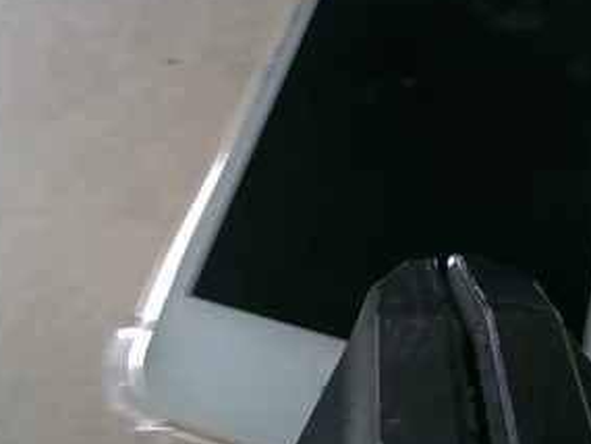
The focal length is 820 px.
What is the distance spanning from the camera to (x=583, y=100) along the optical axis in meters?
0.119

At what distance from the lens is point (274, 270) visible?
4.28 inches

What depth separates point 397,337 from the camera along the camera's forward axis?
70 millimetres

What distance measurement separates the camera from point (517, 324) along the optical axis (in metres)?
0.070

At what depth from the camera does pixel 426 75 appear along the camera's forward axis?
4.84 inches

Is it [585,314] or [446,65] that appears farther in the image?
[446,65]

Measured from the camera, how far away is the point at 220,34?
146mm

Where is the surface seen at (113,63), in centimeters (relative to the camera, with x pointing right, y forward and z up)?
(-3.1, 14.3, 2.7)

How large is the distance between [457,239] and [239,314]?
0.099 feet

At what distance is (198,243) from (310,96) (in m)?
0.028

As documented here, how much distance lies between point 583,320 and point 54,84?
0.307 feet

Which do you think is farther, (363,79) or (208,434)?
(363,79)

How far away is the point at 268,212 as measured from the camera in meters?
0.113

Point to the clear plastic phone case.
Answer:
(135,384)

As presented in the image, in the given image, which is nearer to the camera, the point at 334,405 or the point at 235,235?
the point at 334,405

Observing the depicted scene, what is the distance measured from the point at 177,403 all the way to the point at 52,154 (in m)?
0.053

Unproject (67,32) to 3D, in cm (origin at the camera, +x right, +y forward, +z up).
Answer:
(-4.0, 14.7, 3.3)

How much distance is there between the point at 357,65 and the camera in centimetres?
12.4
